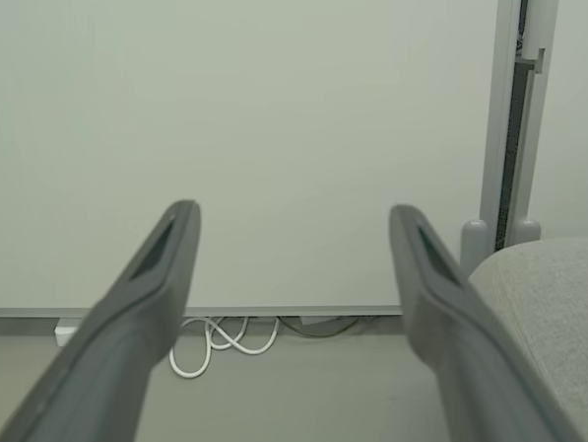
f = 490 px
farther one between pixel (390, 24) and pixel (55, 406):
Pixel (390, 24).
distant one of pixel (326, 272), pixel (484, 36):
Pixel (326, 272).
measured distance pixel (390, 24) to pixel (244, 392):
24.1 inches.
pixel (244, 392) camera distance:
31.9 inches.
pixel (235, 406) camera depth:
30.9 inches.
